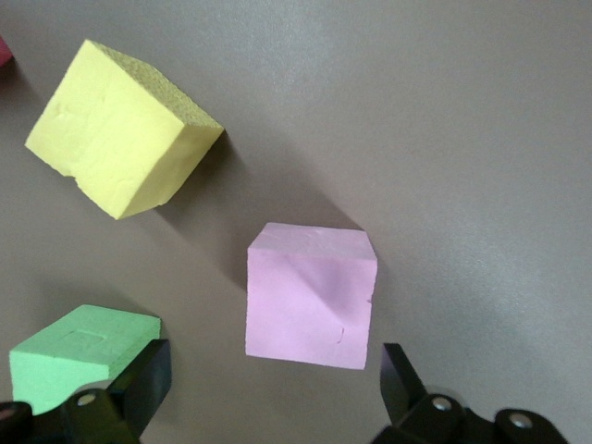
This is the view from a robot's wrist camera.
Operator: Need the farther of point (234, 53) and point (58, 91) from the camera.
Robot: point (234, 53)
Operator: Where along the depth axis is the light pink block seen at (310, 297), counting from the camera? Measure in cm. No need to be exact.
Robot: 18 cm
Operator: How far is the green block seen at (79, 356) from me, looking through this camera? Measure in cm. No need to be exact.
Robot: 21 cm
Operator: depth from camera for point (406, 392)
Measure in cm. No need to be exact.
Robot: 12 cm
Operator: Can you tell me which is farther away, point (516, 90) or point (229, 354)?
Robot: point (229, 354)
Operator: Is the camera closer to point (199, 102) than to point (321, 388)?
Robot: yes
